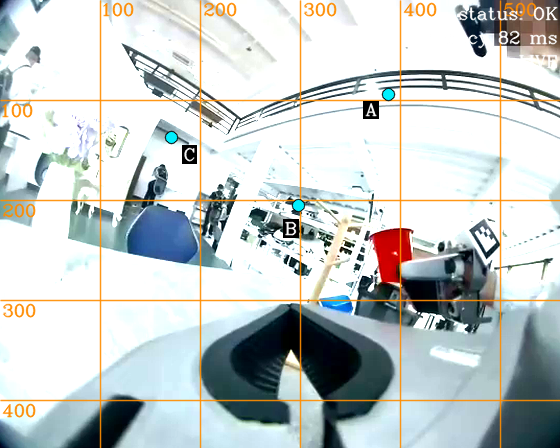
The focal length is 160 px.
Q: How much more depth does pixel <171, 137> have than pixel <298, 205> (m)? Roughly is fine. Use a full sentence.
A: Measured from the camera, pixel <171, 137> sits behind pixel <298, 205> by 1.8 m.
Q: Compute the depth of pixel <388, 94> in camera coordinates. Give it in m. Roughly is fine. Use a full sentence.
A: Looking through the camera, pixel <388, 94> is about 1.2 m away.
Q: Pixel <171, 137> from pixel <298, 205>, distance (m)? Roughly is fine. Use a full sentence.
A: Measured in 3D, the distance from pixel <171, 137> to pixel <298, 205> is 4.6 m.
